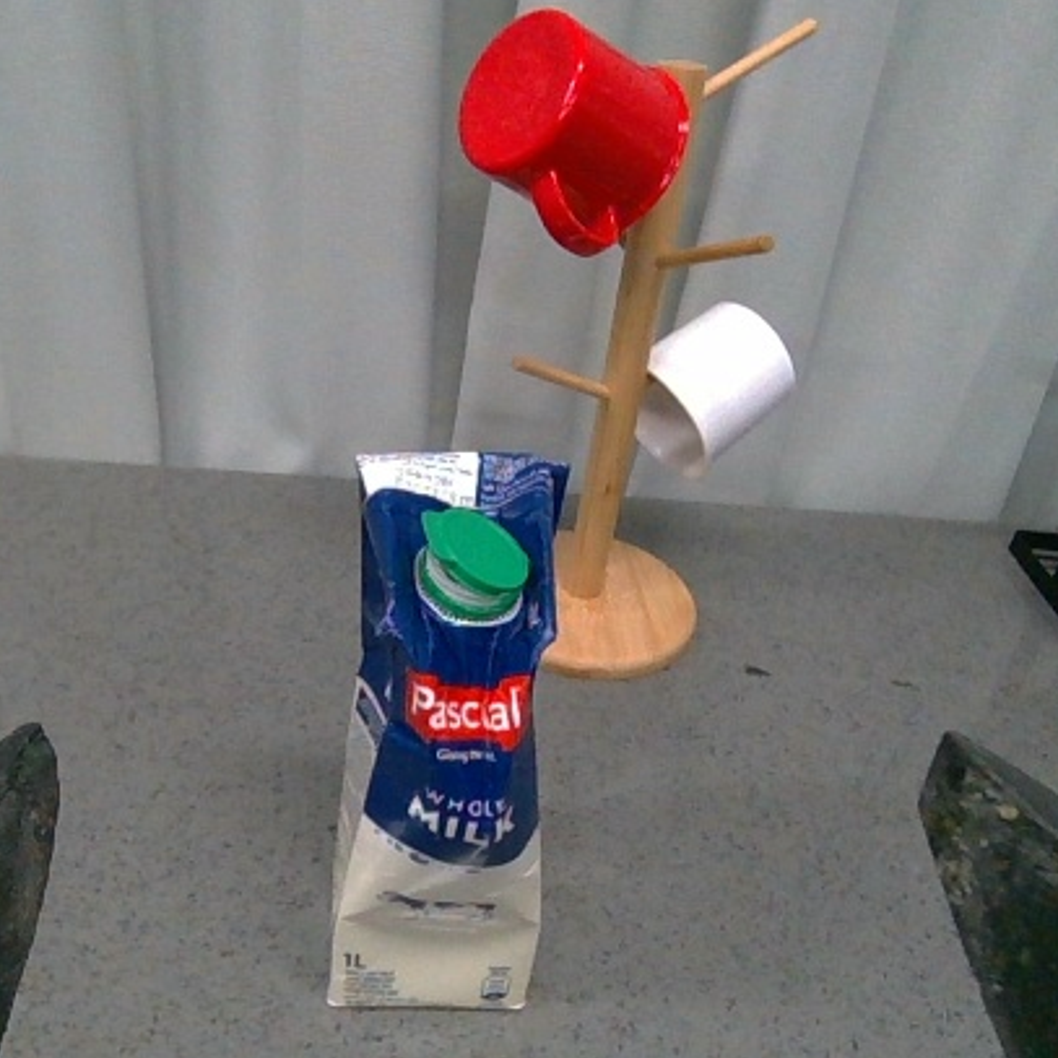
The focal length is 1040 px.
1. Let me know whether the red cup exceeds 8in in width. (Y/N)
N.
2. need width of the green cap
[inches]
About 1.2in across.
